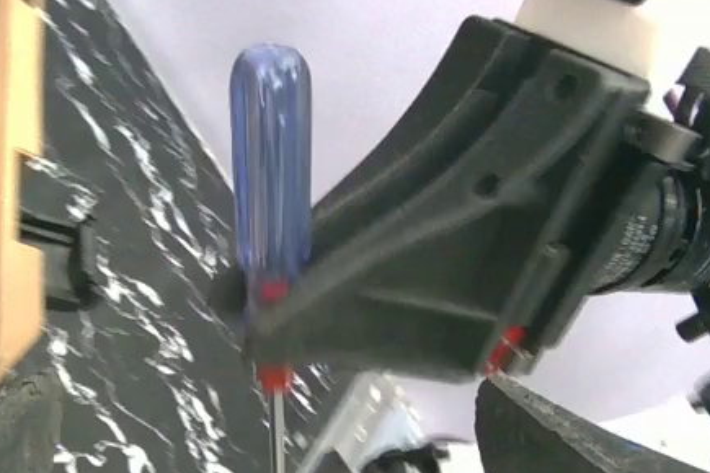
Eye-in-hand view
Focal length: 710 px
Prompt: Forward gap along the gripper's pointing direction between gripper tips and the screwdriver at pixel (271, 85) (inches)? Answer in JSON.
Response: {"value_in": 2.4}

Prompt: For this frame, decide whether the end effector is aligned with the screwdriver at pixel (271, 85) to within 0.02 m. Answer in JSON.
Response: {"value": false}

